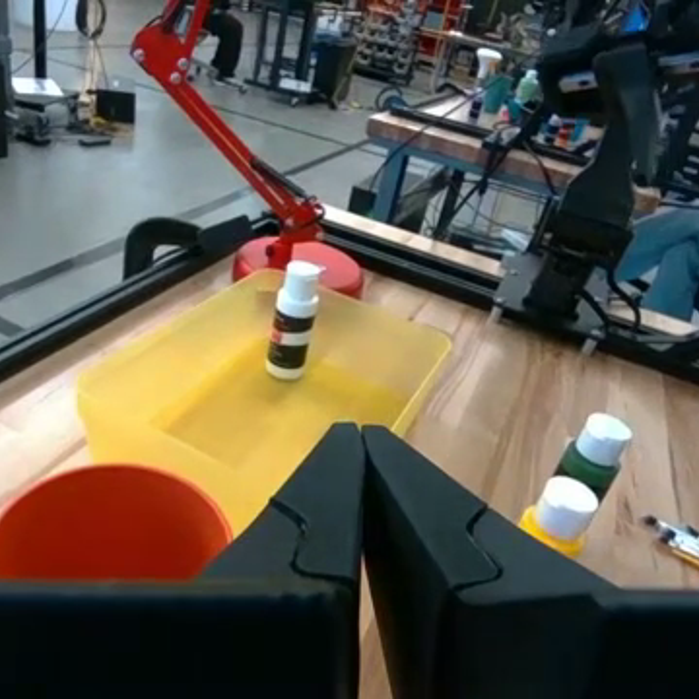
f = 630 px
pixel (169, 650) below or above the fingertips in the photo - below
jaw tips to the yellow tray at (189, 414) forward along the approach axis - 343 millimeters
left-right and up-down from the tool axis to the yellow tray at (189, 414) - left by 96 millimeters, down by 153 millimeters
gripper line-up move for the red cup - left by 90 millimeters, down by 101 millimeters
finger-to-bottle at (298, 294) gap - 398 millimeters
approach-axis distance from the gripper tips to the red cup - 128 millimeters
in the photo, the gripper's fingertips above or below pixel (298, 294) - below
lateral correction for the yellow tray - left
